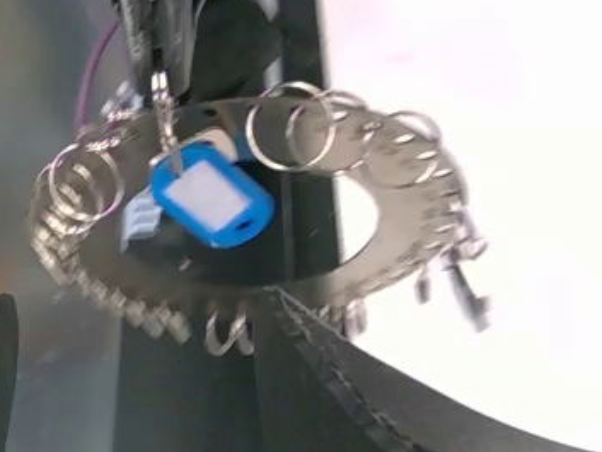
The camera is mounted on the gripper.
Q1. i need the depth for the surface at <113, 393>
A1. 20.3 in

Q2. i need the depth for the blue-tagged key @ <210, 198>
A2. 7.7 in

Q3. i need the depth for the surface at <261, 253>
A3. 22.0 in

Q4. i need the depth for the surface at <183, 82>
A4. 7.2 in

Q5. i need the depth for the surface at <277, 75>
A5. 24.7 in

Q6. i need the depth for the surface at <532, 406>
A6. 19.6 in

